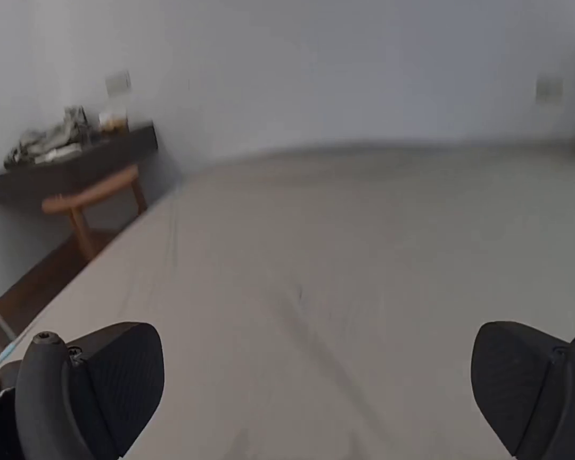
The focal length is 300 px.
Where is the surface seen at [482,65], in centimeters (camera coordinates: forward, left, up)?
(100.0, -85.5, 70.3)

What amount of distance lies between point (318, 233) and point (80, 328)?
0.61 m

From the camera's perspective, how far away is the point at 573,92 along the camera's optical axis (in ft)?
3.04

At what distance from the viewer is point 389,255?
2.097ft

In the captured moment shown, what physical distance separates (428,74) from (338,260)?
0.97 metres

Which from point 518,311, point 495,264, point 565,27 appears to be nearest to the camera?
point 518,311

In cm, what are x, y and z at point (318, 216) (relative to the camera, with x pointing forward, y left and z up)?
(83.7, -8.6, 3.7)

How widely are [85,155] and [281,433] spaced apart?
1167mm

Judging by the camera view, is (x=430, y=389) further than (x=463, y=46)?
No

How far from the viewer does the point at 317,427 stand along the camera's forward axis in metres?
0.35

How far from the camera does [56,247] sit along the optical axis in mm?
1748

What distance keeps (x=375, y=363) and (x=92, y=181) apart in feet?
3.87

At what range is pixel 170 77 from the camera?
128.7 centimetres

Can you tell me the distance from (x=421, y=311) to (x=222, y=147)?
1223 mm

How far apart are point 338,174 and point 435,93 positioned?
1.967 ft

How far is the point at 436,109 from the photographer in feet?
3.78

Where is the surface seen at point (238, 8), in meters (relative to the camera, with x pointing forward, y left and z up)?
(1.068, 0.239, 0.951)

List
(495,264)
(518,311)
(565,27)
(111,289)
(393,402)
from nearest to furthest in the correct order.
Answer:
(393,402) < (518,311) < (495,264) < (111,289) < (565,27)

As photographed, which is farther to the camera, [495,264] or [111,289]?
[111,289]

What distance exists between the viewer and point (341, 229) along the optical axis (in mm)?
764

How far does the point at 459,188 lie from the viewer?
839mm

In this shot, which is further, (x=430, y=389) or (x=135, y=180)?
(x=135, y=180)

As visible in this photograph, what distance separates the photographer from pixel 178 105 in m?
1.36
